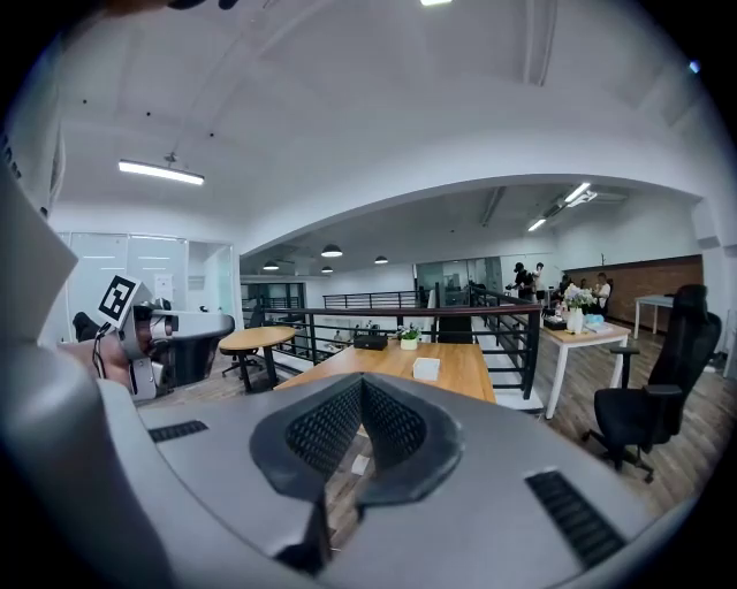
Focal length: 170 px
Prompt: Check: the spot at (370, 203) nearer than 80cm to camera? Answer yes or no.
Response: No.

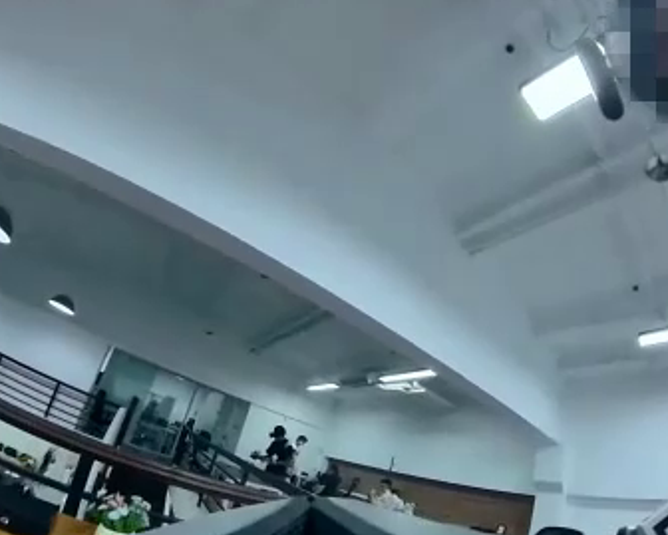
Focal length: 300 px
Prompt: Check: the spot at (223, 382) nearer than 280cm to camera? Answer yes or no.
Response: No.

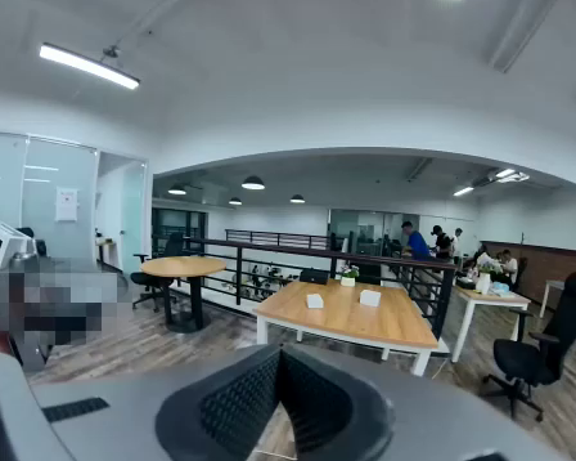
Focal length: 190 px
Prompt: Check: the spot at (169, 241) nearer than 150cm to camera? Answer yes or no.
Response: No.

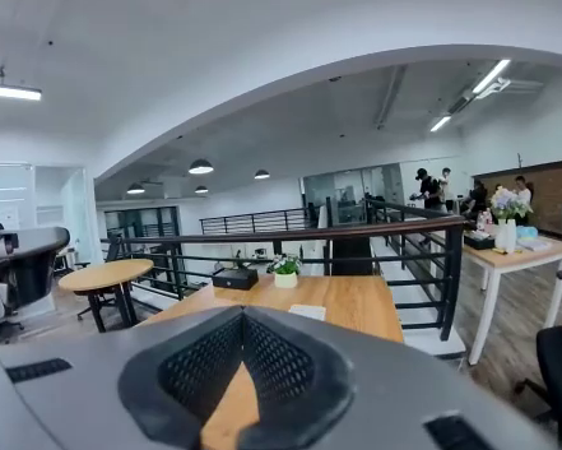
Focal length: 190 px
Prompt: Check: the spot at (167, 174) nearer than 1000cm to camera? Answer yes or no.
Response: Yes.

